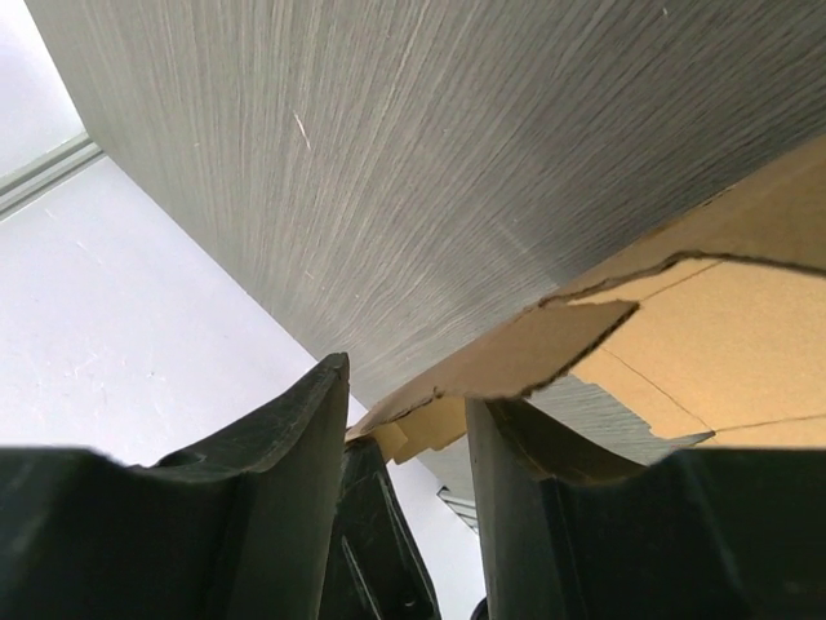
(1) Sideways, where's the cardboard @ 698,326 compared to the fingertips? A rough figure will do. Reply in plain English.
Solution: With respect to the gripper tips, the lateral displacement of the cardboard @ 698,326 is 11 centimeters to the right.
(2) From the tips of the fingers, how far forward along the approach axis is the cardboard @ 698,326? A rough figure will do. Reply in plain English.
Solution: The approach-axis offset between the TCP and the cardboard @ 698,326 is 4 centimeters.
